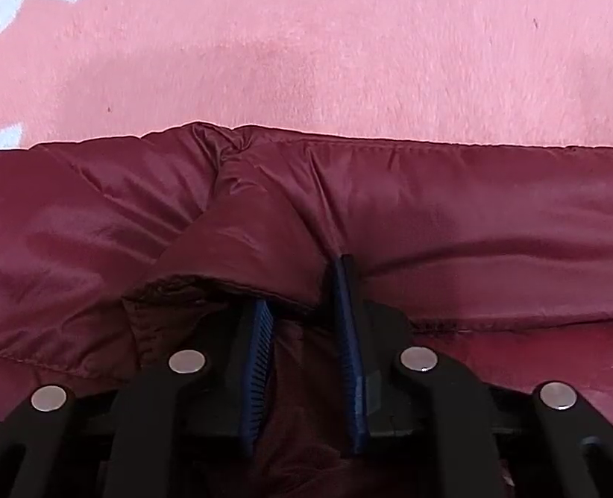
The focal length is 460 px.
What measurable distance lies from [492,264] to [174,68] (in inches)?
5.07

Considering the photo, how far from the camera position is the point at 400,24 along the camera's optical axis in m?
0.154

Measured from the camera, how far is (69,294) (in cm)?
10.5

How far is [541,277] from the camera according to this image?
0.107 metres

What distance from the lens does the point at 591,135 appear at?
0.129m

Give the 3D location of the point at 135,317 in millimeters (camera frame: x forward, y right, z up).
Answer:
(100, -39, -17)

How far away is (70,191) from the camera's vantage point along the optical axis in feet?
0.380

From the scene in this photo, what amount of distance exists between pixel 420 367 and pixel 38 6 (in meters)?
0.233

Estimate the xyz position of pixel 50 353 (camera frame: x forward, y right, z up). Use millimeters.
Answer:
(99, -62, -29)

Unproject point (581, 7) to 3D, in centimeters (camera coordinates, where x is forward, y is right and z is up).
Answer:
(15.1, 12.0, 9.6)

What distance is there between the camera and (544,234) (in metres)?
0.108

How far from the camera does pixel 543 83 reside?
13.8 centimetres

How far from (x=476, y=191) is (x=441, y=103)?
0.141ft

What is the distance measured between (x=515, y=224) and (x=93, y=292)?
107 millimetres

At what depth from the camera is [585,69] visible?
138 millimetres

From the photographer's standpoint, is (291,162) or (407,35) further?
(407,35)

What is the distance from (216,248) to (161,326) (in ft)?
0.073

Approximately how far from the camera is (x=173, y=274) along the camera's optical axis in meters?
0.097

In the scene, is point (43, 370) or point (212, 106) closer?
point (43, 370)

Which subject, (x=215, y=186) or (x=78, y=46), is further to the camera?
(x=78, y=46)

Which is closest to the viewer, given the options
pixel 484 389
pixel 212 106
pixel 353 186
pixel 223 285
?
pixel 484 389

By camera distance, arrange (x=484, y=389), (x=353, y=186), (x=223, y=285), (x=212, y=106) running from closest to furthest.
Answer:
(x=484, y=389)
(x=223, y=285)
(x=353, y=186)
(x=212, y=106)

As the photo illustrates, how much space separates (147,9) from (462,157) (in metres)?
0.147
